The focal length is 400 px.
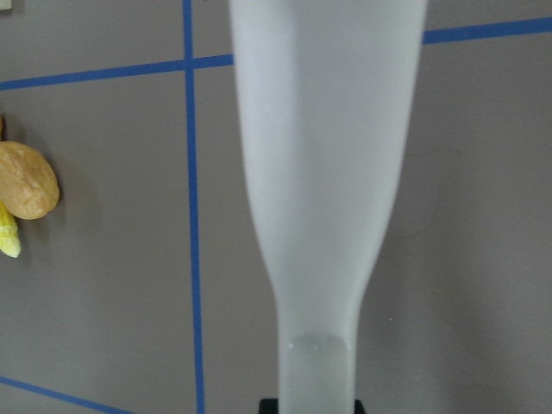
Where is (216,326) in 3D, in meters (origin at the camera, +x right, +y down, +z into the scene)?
(-0.063, 0.126, 0.417)

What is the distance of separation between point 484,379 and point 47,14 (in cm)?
57.6

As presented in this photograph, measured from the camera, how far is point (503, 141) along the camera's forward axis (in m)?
0.305

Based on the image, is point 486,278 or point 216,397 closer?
point 486,278

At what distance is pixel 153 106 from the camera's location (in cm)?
41.4

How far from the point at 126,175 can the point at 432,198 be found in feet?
1.028

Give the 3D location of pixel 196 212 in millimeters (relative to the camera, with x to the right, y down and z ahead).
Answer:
(-83, 7, 411)

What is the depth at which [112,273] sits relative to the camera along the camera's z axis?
0.460 m

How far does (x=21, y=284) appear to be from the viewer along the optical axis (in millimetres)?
518

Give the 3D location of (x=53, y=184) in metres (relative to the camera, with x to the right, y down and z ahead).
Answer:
(-0.257, -0.025, 0.457)

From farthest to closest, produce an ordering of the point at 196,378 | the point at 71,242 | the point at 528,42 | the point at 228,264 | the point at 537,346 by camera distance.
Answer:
the point at 71,242 > the point at 196,378 > the point at 228,264 > the point at 537,346 > the point at 528,42

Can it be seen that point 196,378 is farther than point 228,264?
Yes

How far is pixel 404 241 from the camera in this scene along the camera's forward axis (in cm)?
34.0

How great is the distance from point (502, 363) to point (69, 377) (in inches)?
19.38

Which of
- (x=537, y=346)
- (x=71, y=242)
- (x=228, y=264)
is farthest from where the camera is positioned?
(x=71, y=242)

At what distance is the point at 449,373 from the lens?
0.339 m

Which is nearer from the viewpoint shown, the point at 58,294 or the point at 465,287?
the point at 465,287

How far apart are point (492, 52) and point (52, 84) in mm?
452

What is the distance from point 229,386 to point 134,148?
27.3cm

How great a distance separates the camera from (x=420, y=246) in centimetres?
33.6

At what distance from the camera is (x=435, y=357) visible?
13.46 inches

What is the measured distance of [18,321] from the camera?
1.734 ft

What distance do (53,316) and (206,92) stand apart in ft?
1.148
